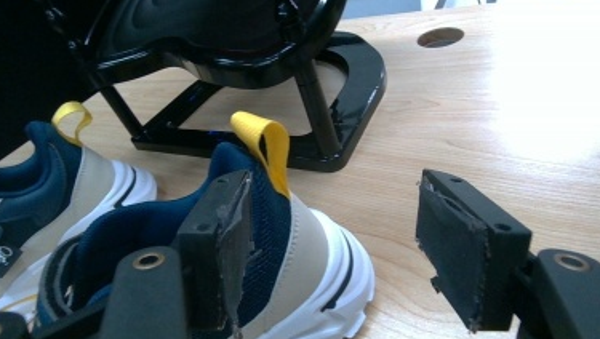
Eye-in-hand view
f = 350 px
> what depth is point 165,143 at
14.8 in
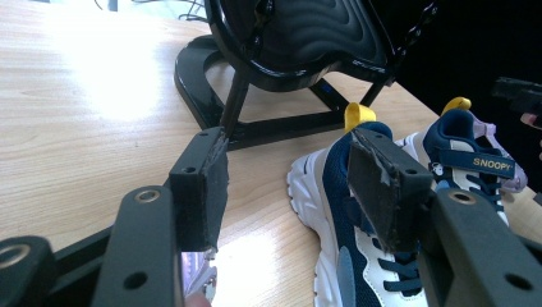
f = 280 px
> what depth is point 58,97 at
10.6 in
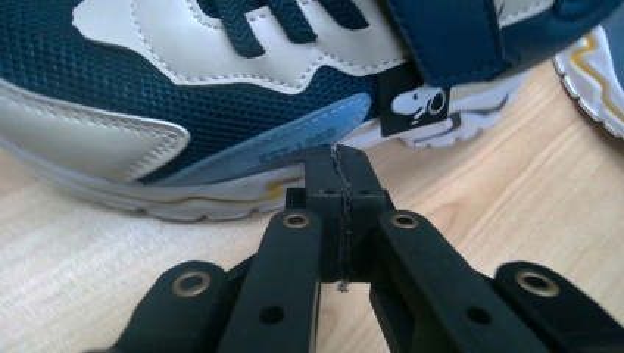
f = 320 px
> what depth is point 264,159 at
3.9 in
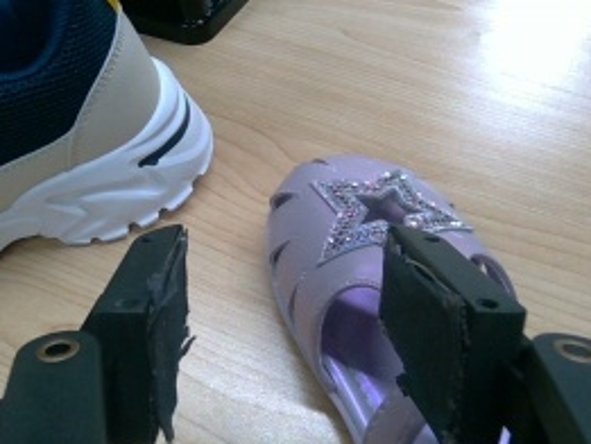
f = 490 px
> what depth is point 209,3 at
11.5 in
